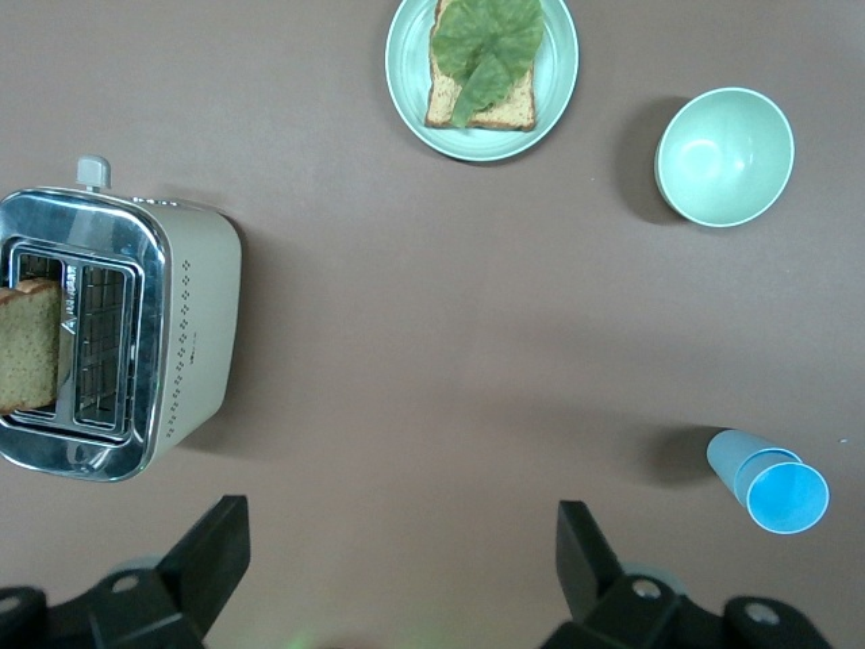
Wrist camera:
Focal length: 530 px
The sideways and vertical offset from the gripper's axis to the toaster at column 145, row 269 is 23.2 centimeters left and 8.9 centimeters up.
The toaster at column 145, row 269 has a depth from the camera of 43.2 centimeters.
